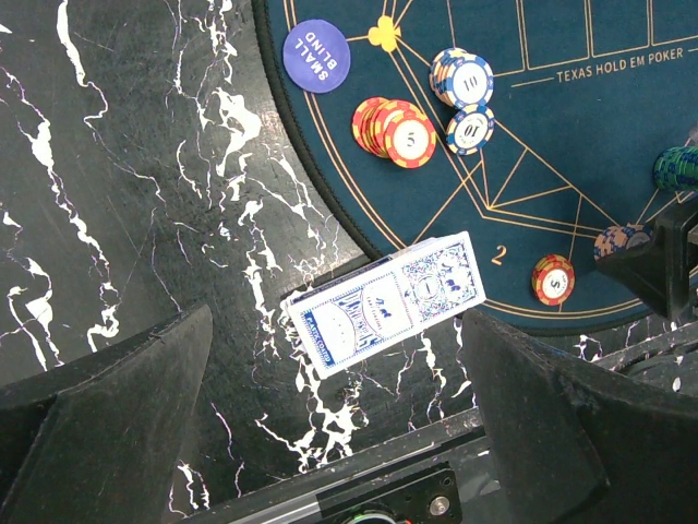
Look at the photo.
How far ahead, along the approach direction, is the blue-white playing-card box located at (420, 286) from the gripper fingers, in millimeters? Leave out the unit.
119
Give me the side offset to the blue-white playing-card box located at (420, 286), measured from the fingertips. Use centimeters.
6.3 to the right
